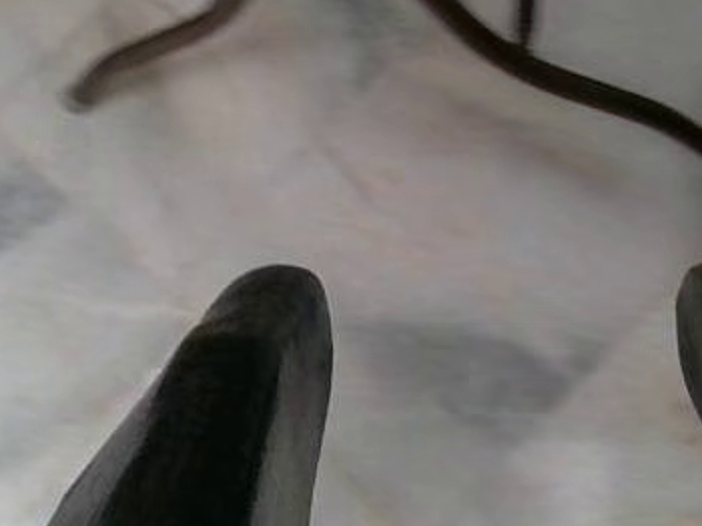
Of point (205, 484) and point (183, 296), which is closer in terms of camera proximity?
point (205, 484)

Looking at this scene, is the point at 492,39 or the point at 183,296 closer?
the point at 492,39

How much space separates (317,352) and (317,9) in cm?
76.5

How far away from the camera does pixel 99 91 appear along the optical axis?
0.807 meters

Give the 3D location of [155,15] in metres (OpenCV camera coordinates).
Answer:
(-0.201, -0.256, 0.843)

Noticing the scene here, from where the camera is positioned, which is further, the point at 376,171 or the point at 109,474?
the point at 376,171

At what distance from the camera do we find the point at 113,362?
0.748 metres

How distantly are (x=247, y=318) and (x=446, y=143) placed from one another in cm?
68.1

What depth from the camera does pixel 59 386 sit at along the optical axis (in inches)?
29.63

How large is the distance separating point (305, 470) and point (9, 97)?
0.873m

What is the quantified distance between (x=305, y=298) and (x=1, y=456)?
29.15 inches

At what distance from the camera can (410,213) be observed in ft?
2.379

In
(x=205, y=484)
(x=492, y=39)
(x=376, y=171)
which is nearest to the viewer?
(x=205, y=484)

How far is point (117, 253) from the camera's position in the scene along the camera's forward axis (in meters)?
0.785

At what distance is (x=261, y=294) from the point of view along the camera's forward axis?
0.280 ft

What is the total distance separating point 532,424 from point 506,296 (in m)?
0.108

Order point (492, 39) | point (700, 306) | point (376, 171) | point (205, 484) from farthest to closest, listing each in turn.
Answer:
1. point (376, 171)
2. point (492, 39)
3. point (700, 306)
4. point (205, 484)

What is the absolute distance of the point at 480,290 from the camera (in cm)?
68.9

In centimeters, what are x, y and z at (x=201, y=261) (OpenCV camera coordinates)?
(-13.7, -0.1, 76.0)

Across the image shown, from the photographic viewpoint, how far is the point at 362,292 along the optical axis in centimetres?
71.1

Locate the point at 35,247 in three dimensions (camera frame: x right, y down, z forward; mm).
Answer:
(-306, -15, 808)

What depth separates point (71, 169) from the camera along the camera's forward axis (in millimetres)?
823

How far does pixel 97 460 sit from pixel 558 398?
2.037 feet
